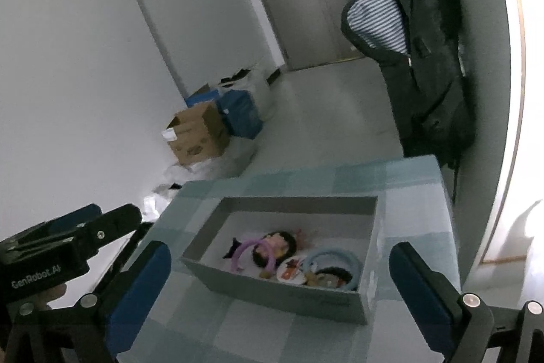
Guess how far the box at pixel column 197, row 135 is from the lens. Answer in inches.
46.6 inches

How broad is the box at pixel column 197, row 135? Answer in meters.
0.292 meters

